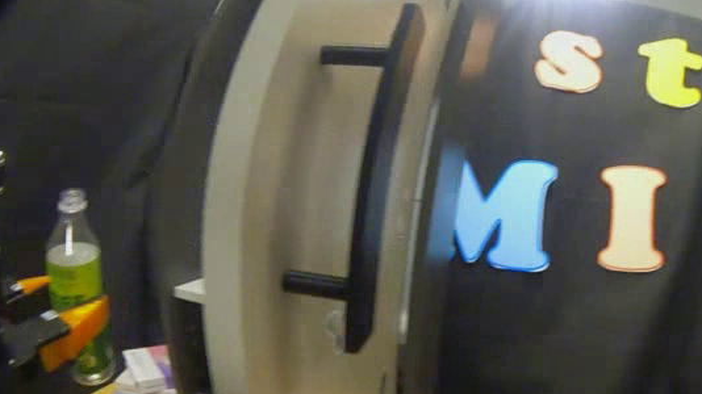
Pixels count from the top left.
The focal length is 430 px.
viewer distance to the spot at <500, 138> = 98.4 cm.
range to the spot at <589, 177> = 88.6 cm.
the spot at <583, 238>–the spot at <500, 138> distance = 34.7 cm.
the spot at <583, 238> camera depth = 85.3 cm.
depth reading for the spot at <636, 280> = 78.6 cm.
